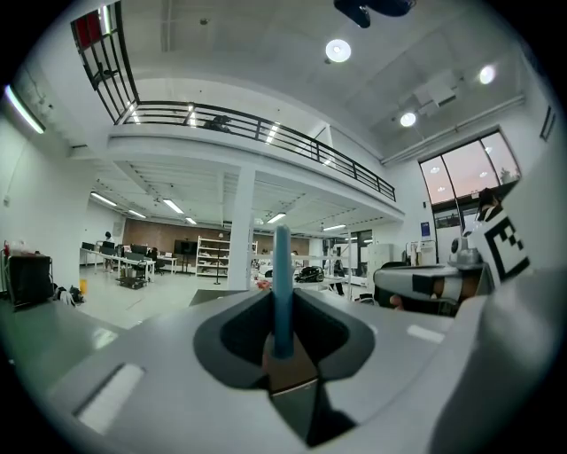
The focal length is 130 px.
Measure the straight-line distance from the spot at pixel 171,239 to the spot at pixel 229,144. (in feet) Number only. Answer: 19.9
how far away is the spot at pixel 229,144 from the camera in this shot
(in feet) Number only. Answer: 5.3
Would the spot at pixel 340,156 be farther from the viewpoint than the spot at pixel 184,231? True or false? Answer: false
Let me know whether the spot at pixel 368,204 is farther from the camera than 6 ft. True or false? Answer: true
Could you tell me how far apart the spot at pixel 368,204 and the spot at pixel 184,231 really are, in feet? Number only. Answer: 24.0
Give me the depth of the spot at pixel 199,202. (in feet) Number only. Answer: 12.3
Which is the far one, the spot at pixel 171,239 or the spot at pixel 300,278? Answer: spot at pixel 171,239
